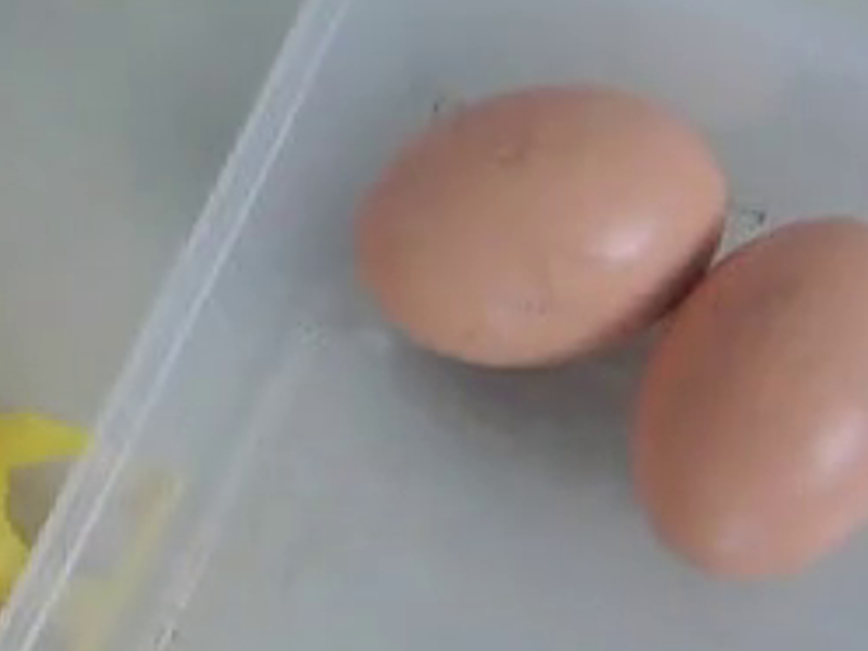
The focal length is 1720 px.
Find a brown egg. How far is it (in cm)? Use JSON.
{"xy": [544, 222], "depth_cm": 25.4}
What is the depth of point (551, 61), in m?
0.285
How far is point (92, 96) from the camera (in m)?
0.310
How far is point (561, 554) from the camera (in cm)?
29.0
